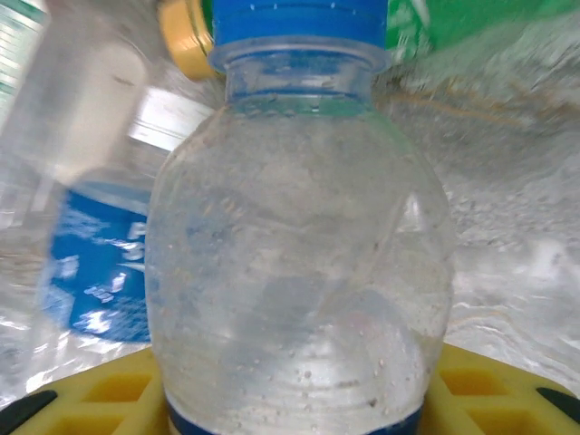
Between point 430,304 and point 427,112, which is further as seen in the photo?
point 427,112

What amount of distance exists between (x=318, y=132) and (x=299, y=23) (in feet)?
0.062

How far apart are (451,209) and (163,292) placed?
0.131 meters

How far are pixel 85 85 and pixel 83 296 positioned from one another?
122 millimetres

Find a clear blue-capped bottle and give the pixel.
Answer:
(299, 272)

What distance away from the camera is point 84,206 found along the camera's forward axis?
11.5cm

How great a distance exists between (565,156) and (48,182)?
9.76 inches

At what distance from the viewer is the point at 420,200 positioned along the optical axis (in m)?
0.067

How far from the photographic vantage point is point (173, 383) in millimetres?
61

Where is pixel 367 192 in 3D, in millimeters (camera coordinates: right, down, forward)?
(13, -4, 62)

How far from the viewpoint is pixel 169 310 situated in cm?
6.2

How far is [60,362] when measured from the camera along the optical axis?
194 mm

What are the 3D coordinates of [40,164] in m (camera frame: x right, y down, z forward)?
(-0.136, -0.029, 0.189)

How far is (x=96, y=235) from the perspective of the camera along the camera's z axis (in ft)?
0.371

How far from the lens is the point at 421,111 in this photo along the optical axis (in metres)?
0.153

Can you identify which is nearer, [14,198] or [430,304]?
[430,304]

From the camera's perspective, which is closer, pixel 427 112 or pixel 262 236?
pixel 262 236

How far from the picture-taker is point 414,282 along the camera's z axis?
2.45 inches
